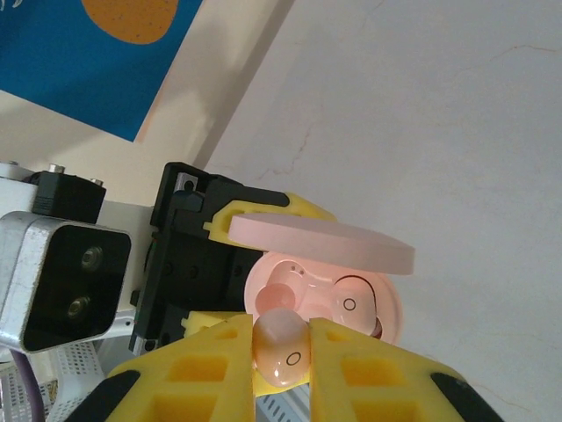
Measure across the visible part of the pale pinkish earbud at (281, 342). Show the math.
True span ≈ 1.8 cm
Edge pixels: (281, 308), (281, 386)
Apparent span = 386 - 308 = 78 px
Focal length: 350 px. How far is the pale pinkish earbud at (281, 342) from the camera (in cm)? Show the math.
Depth = focal length * true span / apparent span = 350 * 1.8 / 78 = 8.1 cm
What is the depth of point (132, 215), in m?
0.167
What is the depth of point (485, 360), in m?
0.338
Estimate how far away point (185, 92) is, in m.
0.654
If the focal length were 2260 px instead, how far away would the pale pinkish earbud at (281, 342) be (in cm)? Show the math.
Depth = focal length * true span / apparent span = 2260 * 1.8 / 78 = 52.2 cm
